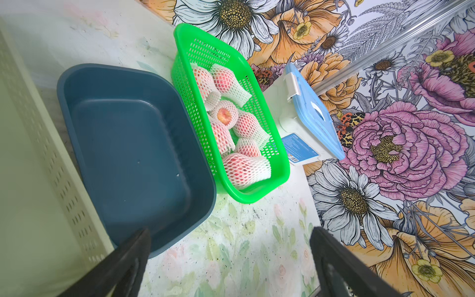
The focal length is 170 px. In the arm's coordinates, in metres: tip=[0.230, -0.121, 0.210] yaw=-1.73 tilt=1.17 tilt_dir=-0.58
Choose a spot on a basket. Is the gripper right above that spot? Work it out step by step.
Basket: at (201, 50)
Where the gripper would land: (127, 244)
Gap right in the image ≈ 0.044 m
Gap up in the image ≈ 0.401 m
Image right, in the arm's axes = (cos(yaw), sin(yaw)) = (cos(-1.73), sin(-1.73)) = (-0.159, -0.987)
Image up, in the arm's axes = (-sin(yaw), cos(yaw)) = (0.987, -0.159)
Move = gap right · image right + gap up · image up = 0.044 · (-0.159, -0.987) + 0.401 · (0.987, -0.159) = (0.389, -0.107) m
New position = tip + move = (0.230, -0.121) + (0.389, -0.107) = (0.619, -0.228) m
Length of the move = √(0.389² + (-0.107)²) = 0.403 m
Lined up (within 0.02 m)? 0.403 ≥ 0.02, so no
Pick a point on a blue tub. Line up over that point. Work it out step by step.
Blue tub: at (146, 172)
Where the gripper would land: (127, 244)
Gap right in the image ≈ 0.001 m
Gap up in the image ≈ 0.096 m
Image right, in the arm's axes = (cos(yaw), sin(yaw)) = (cos(-1.73), sin(-1.73)) = (-0.159, -0.987)
Image up, in the arm's axes = (-sin(yaw), cos(yaw)) = (0.987, -0.159)
Move = gap right · image right + gap up · image up = 0.001 · (-0.159, -0.987) + 0.096 · (0.987, -0.159) = (0.095, -0.016) m
New position = tip + move = (0.230, -0.121) + (0.095, -0.016) = (0.325, -0.137) m
Length of the move = √(0.095² + (-0.016)²) = 0.096 m
Lined up before moving (within 0.02 m)? 0.096 ≥ 0.02, so no
